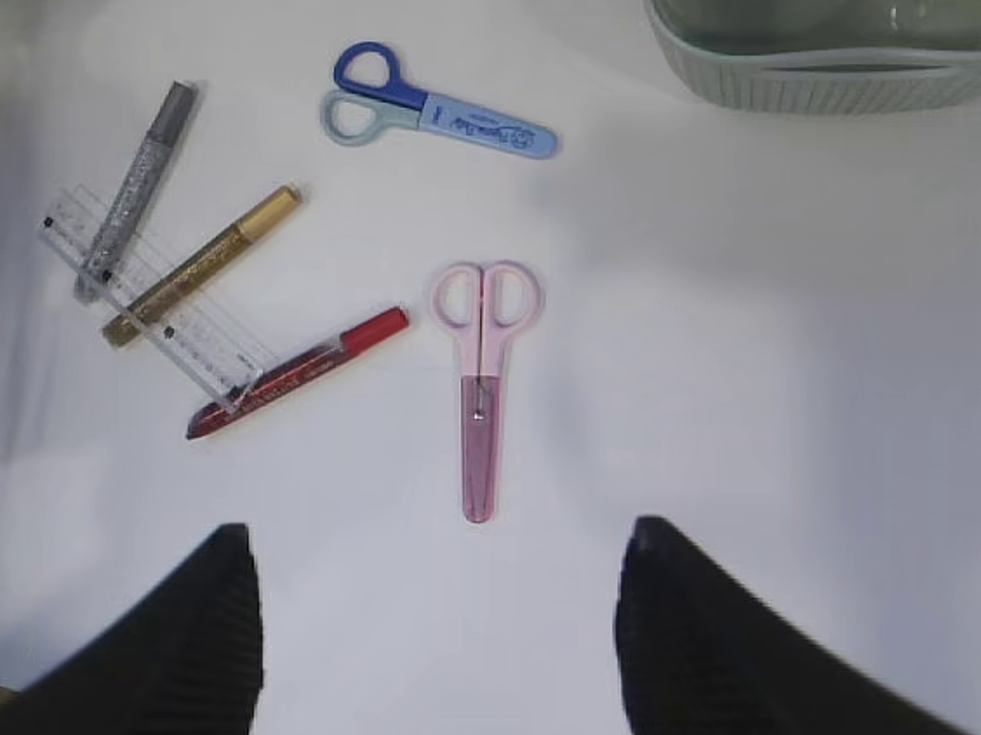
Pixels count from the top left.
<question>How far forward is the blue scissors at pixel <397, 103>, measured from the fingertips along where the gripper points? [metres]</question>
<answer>0.345 m</answer>
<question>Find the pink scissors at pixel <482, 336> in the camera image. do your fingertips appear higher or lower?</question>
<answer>lower</answer>
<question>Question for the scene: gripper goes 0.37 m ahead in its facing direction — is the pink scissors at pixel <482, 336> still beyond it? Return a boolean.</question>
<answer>false</answer>
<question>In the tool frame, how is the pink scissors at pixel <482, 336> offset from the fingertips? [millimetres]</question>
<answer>28 mm right, 83 mm down and 276 mm forward</answer>
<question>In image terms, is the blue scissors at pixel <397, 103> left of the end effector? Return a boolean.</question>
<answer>true</answer>
